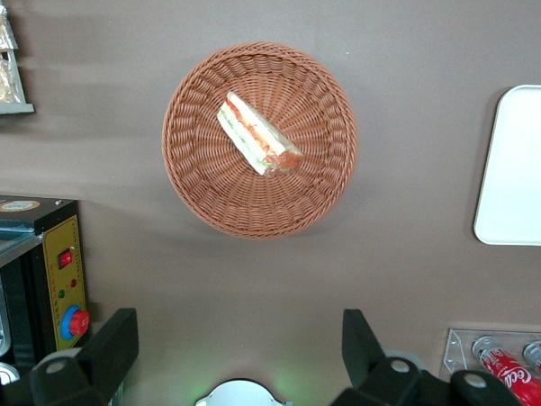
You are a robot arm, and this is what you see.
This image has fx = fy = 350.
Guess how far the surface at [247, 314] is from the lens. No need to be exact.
It's about 26 inches away.
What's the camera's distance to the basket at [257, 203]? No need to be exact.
Depth: 23 inches.
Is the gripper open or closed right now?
The gripper is open, with its two black jaws spread wide apart.
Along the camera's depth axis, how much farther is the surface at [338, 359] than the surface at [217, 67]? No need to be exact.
That's about 7 inches.
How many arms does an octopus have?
An octopus has eight arms.
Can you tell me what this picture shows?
A robot gripper is above a grey surface with a wrapped sandwich in a round woven basket, a white tray, a black and yellow appliance and some red drink cans.
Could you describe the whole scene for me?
A wrapped sandwich rests in a round brown wicker basket on a plain grey surface. To the left is a black appliance with a yellow panel and a red and blue knob, and to the right are a white tray and a clear holder with drink cans. Two black gripper jaws reach in from the bottom edge.
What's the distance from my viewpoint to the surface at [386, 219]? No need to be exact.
Around 24 inches.
